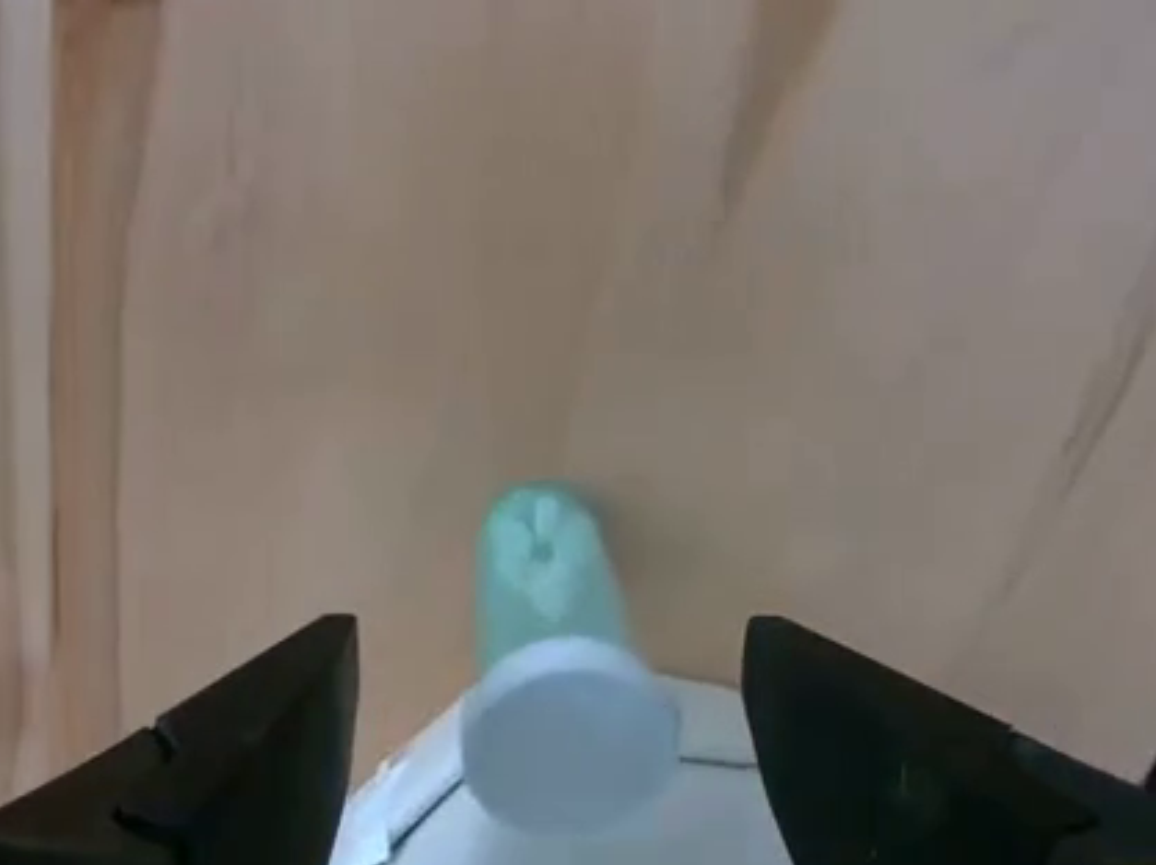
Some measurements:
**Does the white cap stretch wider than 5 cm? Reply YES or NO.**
NO.

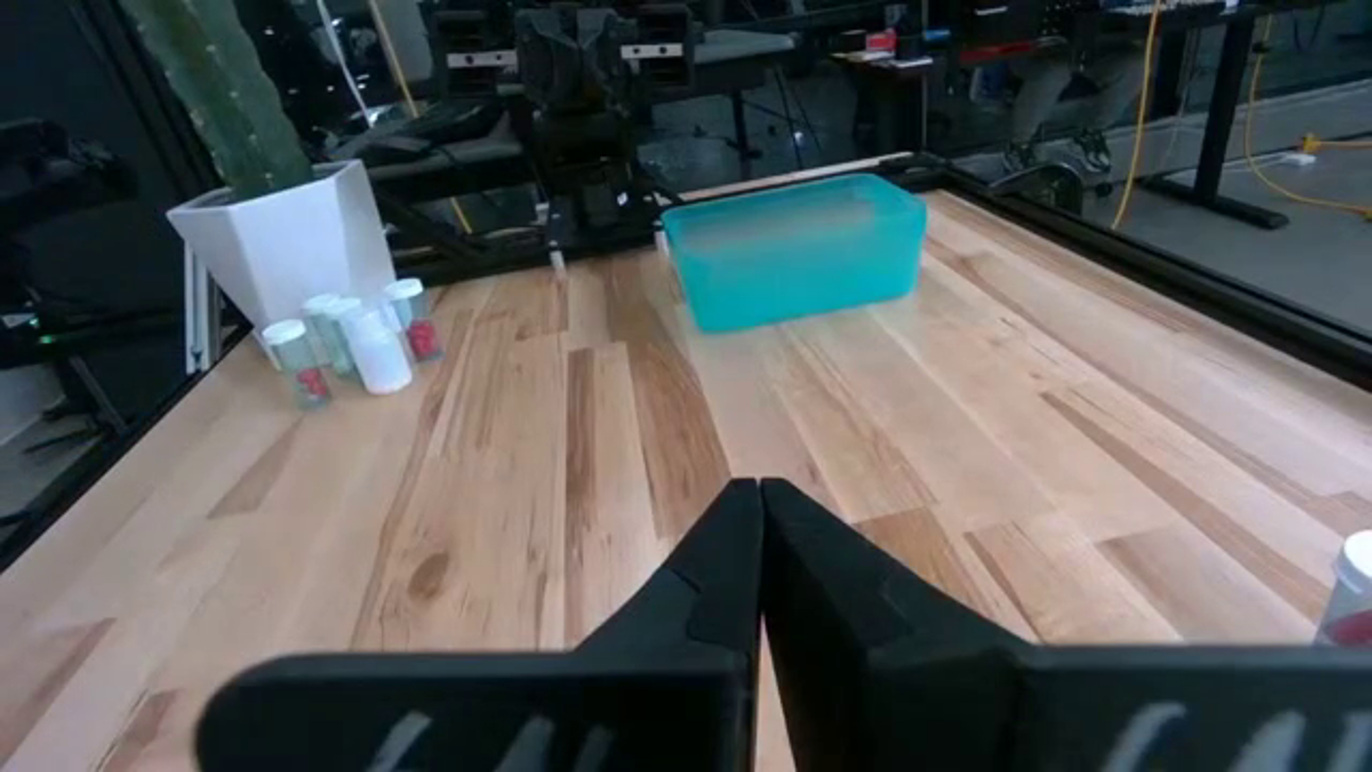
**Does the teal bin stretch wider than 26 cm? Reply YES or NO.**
NO.

